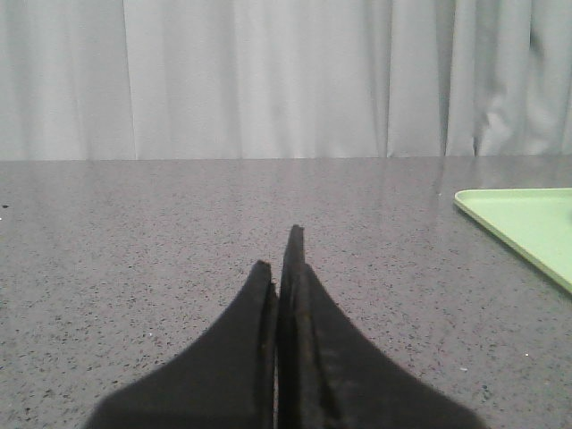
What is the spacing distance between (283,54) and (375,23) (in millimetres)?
159

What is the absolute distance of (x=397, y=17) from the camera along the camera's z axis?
718mm

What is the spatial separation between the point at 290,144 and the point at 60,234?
0.43 metres

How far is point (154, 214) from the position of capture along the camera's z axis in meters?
0.50

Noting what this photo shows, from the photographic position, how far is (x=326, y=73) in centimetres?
74.4

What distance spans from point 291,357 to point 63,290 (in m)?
0.30

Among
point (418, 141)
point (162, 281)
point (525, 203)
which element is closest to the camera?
point (162, 281)

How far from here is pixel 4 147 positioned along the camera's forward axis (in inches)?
29.16

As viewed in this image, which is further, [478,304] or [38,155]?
[38,155]

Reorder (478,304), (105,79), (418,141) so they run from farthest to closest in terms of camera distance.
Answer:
(418,141) > (105,79) > (478,304)

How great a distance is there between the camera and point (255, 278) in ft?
0.37

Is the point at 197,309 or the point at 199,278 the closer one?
the point at 197,309

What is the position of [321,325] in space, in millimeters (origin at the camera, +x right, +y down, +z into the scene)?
(7, 25, 85)

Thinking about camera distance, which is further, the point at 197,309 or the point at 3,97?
the point at 3,97

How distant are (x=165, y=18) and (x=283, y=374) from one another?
701mm

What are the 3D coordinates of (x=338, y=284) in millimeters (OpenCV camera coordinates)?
(41, 71, 345)

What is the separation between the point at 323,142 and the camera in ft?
2.56

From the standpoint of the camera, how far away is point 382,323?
29.5 cm

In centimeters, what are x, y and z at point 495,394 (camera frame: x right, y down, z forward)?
(11.1, 10.6, 23.4)

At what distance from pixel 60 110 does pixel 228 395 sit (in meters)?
0.78

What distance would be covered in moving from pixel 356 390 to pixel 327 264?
1.040 feet

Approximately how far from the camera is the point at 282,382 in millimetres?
95

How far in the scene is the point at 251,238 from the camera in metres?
0.43
